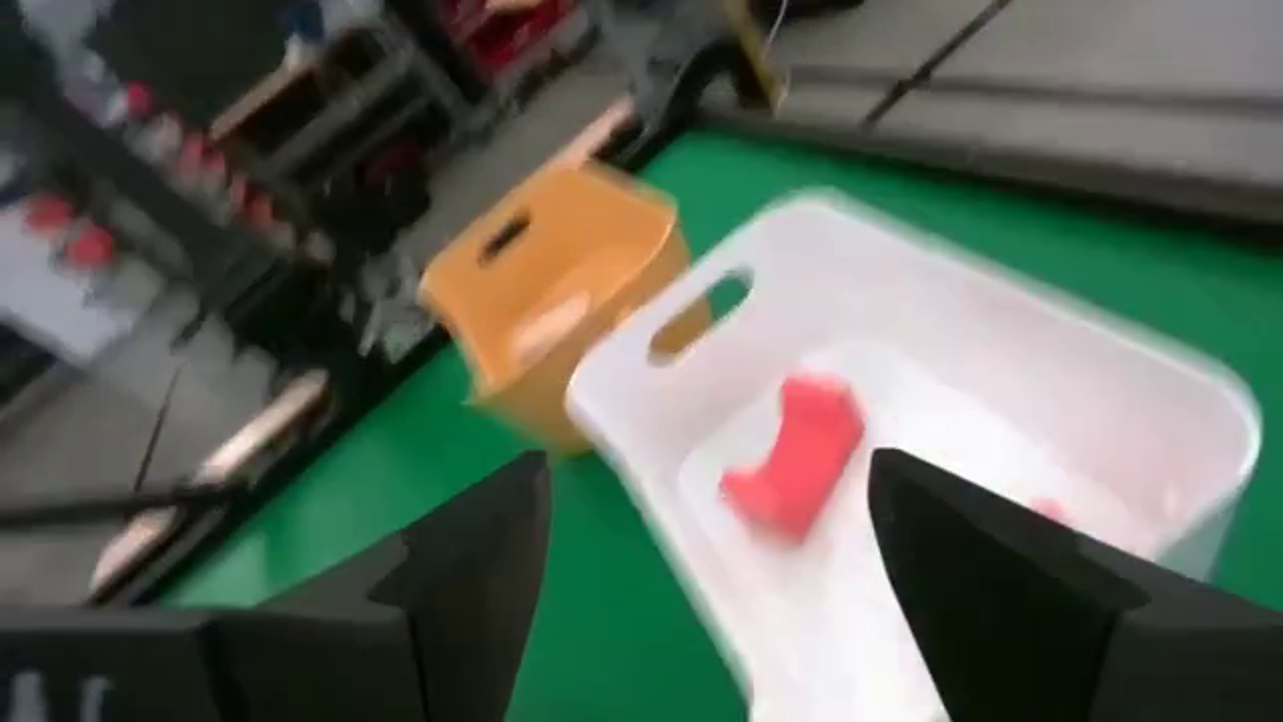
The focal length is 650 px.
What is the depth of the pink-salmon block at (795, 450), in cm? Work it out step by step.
True size ≈ 6.7 cm
Endpoints: (754, 524), (835, 381)
Size in pixels = √((835 - 754)² + (524 - 381)²) = 164 px
Distance = focal length · true size / size in pixels = 650 · 6.7 / 164 = 26.6 cm
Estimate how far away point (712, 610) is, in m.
0.20
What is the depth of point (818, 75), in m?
2.27
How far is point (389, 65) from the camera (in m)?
3.14
